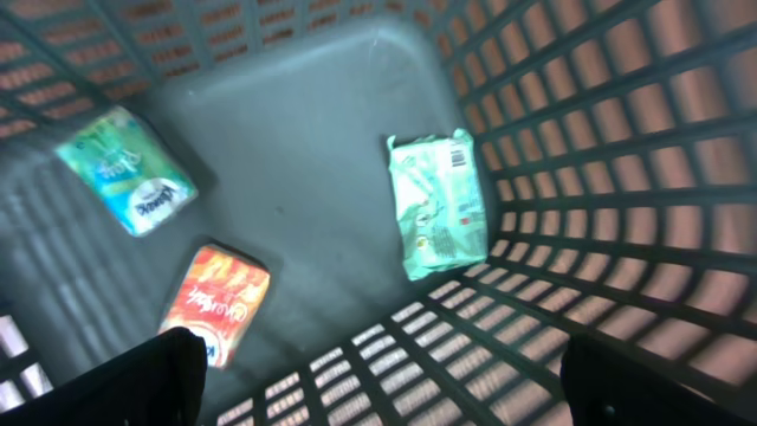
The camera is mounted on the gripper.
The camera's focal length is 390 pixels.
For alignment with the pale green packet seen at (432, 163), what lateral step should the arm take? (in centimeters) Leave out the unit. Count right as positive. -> 4.4
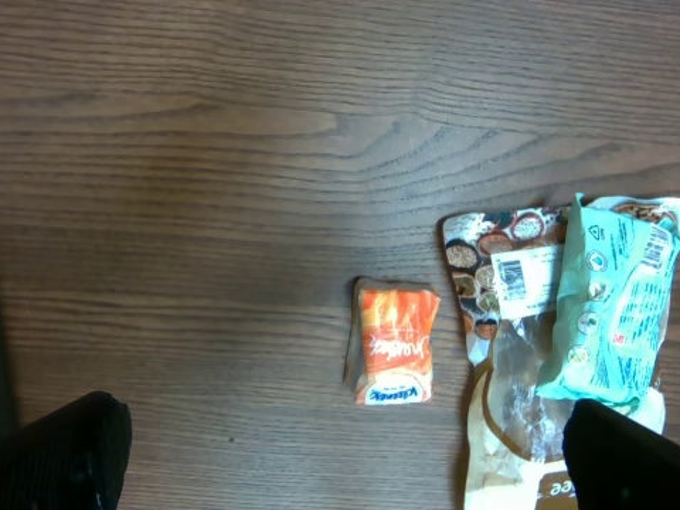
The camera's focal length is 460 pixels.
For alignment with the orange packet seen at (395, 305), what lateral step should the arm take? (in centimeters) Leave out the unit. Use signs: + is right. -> 3.2
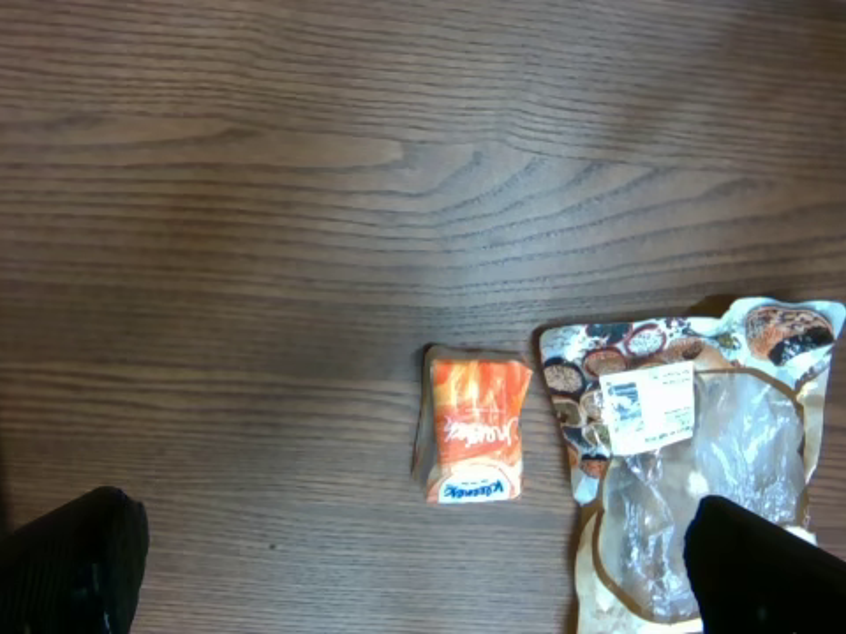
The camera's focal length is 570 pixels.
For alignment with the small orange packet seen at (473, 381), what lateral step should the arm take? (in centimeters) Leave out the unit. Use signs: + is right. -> 3.0
